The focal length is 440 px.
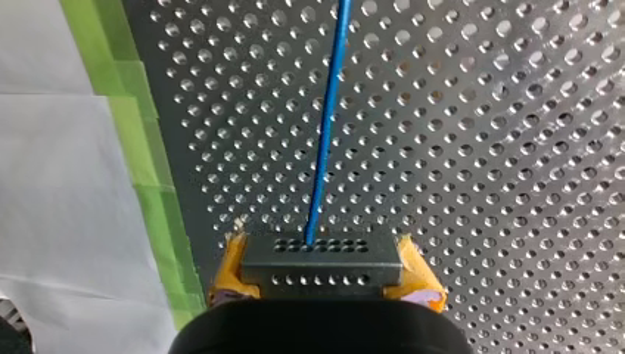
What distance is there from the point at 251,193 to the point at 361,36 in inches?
6.19

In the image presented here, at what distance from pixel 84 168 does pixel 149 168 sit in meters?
0.071

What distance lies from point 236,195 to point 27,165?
8.45 inches

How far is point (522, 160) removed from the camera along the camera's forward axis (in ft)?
1.005

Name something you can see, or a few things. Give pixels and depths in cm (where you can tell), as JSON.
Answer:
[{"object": "blue cable", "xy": [326, 126]}, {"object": "dark grey connector", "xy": [322, 260], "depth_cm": 12.1}]

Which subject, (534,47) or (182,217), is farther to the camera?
(182,217)

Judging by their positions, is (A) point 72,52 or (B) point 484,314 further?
(B) point 484,314

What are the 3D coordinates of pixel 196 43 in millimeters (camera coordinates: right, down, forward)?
(-84, -104, 316)

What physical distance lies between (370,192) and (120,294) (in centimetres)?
31.3

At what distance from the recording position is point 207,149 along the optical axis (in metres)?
0.359

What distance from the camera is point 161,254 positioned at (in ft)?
1.421

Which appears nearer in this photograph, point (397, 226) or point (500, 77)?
point (500, 77)

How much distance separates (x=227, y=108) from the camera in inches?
13.25

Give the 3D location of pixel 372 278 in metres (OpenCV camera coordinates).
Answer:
(0.016, 0.024, 0.121)

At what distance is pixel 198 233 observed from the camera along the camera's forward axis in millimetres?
409

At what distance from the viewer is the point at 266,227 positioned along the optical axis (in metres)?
0.388

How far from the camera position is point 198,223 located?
15.85 inches

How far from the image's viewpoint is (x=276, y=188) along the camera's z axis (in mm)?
364
